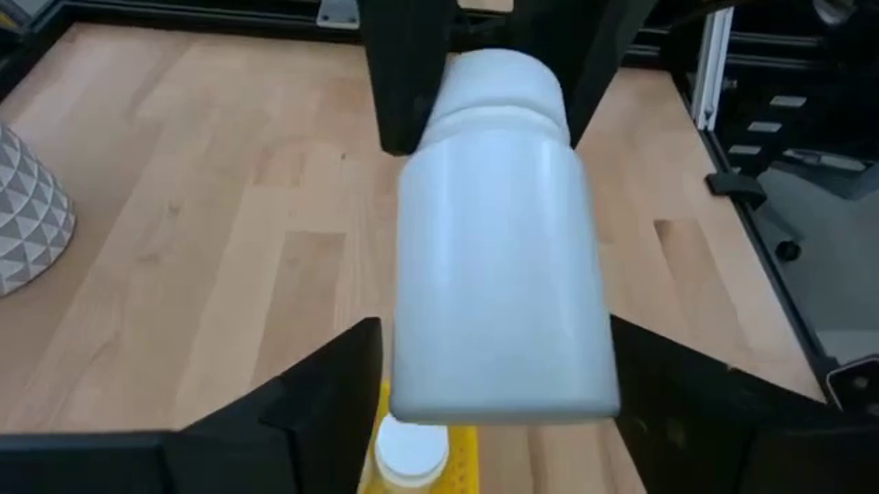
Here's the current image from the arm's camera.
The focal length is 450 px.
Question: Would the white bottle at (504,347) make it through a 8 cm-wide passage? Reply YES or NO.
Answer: YES

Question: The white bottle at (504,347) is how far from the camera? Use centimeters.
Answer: 6.5

